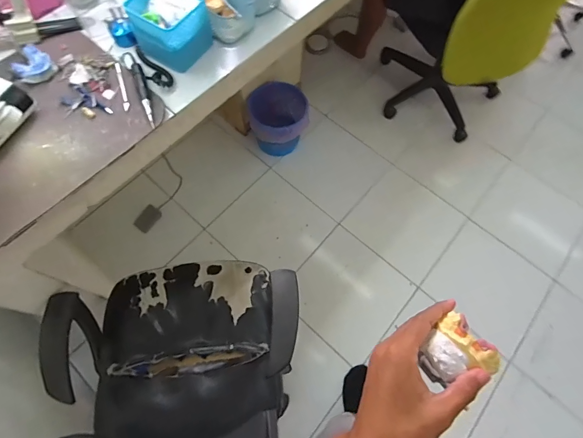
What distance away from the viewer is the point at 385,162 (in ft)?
5.327

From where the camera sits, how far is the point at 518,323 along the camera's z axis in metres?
1.378

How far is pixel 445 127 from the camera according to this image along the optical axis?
64.55 inches

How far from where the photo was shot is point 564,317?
1.311m

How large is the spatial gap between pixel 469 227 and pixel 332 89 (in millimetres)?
954

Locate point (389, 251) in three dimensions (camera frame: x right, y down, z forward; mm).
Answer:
(457, 144, 1659)

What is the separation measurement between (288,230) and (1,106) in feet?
3.358

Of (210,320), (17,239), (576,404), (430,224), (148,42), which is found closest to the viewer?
(17,239)

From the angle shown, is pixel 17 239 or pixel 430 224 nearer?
pixel 17 239

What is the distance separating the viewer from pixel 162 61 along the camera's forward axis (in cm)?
78.2

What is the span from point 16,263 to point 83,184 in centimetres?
19.7

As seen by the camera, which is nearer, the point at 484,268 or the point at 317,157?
the point at 484,268

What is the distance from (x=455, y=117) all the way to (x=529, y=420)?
122.1cm

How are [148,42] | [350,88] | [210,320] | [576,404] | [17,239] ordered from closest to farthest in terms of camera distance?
[17,239], [148,42], [210,320], [576,404], [350,88]

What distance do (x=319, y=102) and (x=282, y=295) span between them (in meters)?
1.294

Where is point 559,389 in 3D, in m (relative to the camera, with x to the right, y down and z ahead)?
(0.926, 0.581, 1.265)

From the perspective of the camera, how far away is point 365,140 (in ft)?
5.607

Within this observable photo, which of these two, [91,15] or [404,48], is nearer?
[91,15]

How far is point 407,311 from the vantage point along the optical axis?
1.383 meters

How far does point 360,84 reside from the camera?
1.790 m

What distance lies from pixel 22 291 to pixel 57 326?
0.344ft

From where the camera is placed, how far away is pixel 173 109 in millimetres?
761

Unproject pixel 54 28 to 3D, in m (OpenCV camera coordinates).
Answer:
(-0.566, -0.456, 0.816)
